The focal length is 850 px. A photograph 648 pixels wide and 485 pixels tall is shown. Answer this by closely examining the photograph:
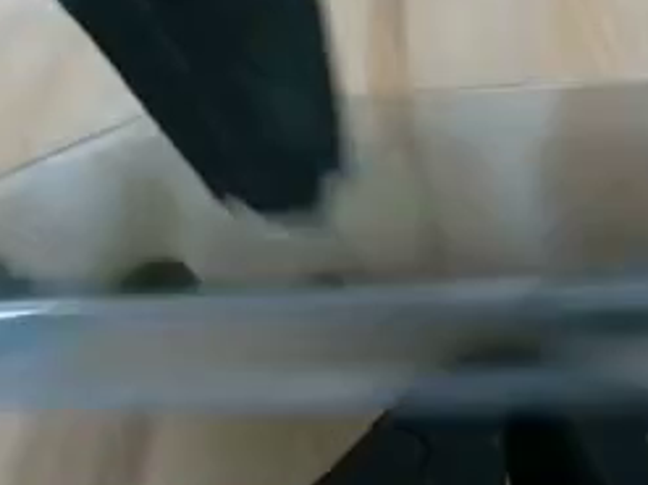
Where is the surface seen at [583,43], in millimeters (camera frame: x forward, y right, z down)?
(217, 69, -53)

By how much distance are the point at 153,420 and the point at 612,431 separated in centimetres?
11.4

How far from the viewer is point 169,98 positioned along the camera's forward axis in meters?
0.102

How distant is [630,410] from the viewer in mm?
74

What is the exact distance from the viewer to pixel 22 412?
0.571 ft

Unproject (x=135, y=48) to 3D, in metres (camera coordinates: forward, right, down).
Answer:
(0.103, -0.022, -0.023)

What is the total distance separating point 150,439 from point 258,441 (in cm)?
2.1

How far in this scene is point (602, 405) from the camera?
76 millimetres

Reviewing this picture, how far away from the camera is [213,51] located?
3.94 inches

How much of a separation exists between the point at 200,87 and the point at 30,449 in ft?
0.321

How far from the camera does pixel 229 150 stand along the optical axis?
0.100 meters

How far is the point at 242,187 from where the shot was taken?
3.95 inches

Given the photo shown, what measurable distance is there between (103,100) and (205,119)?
14.4cm

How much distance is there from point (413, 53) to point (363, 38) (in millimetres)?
17

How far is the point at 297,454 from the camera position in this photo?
0.516 feet

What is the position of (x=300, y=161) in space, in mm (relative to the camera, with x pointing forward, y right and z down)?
(99, -2, -10)

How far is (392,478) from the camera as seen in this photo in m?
0.064
